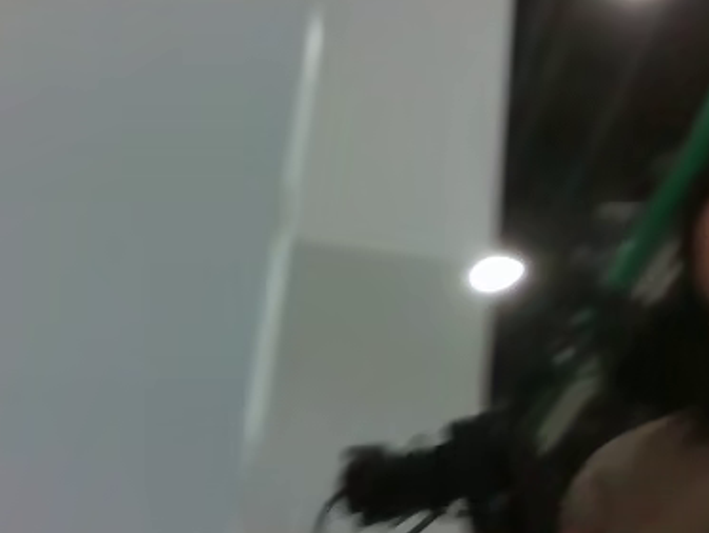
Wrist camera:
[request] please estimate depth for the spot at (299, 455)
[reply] Approx. 205.3 cm
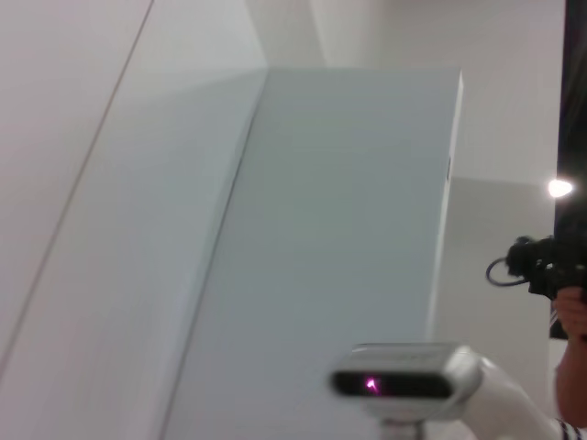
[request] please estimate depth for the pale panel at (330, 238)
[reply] Approx. 101.3 cm
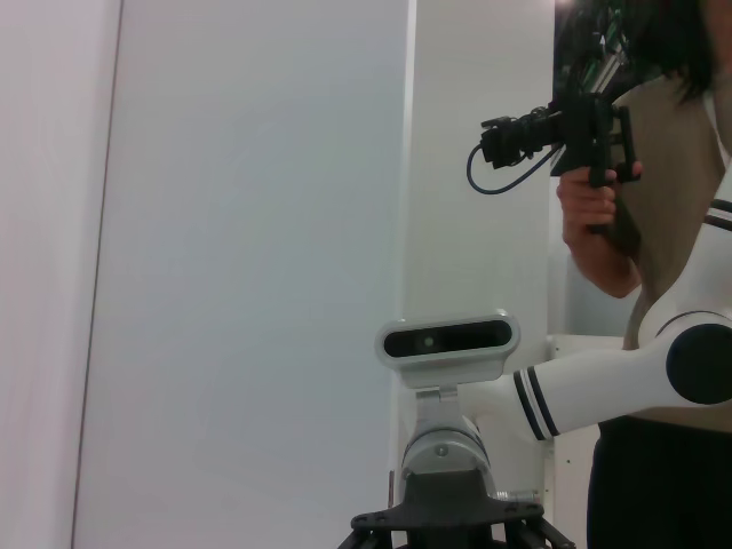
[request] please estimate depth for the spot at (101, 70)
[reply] Approx. 94.1 cm
